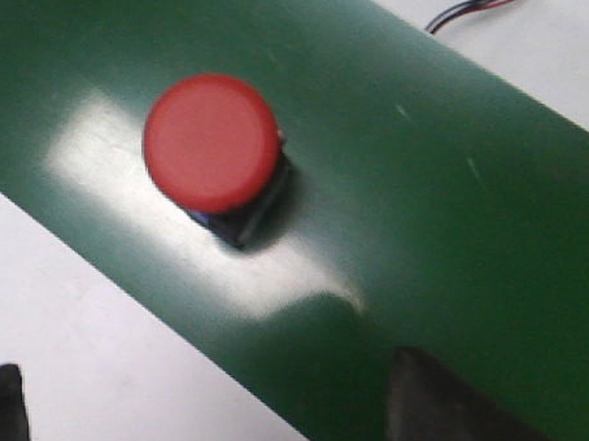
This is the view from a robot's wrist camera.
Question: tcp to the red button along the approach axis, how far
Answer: Around 5.5 cm forward.

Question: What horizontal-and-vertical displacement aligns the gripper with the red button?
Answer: Slide 0.1 cm to the left and 3.7 cm up.

